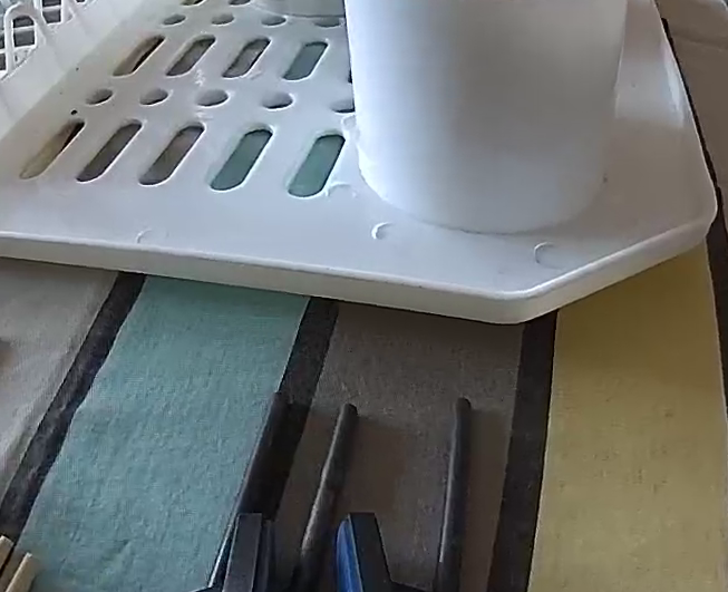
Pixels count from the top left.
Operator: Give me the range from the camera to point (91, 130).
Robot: Approximately 213 millimetres.
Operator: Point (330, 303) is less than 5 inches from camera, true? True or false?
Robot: false
